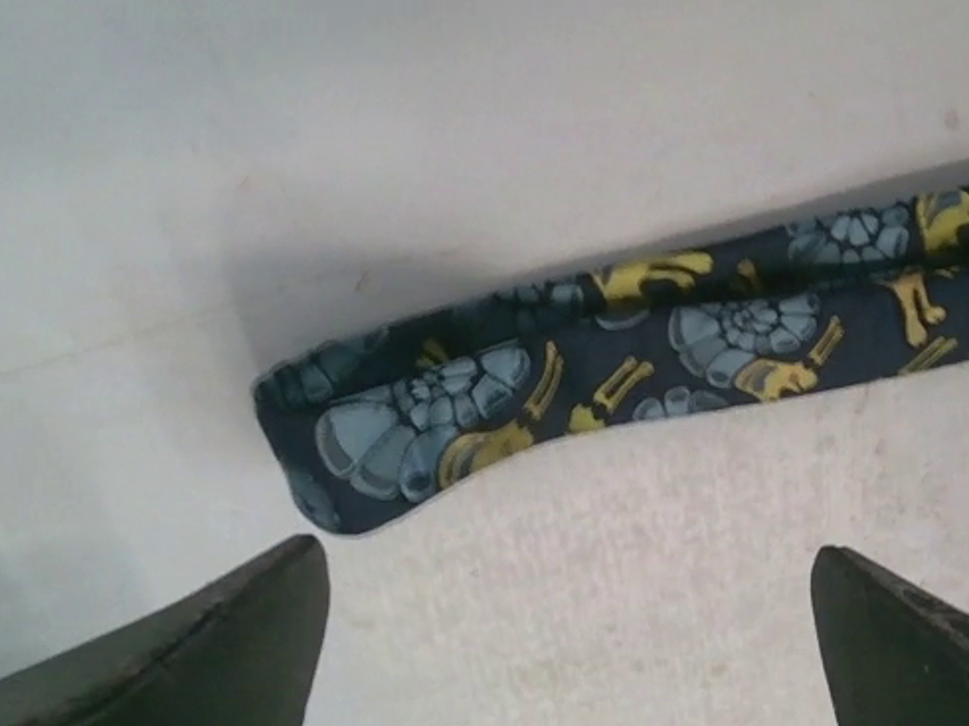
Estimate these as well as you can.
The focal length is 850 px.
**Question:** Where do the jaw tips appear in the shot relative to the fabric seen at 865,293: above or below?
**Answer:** below

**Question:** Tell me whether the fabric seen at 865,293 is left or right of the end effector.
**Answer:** right

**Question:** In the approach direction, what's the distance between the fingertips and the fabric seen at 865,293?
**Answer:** 114 mm

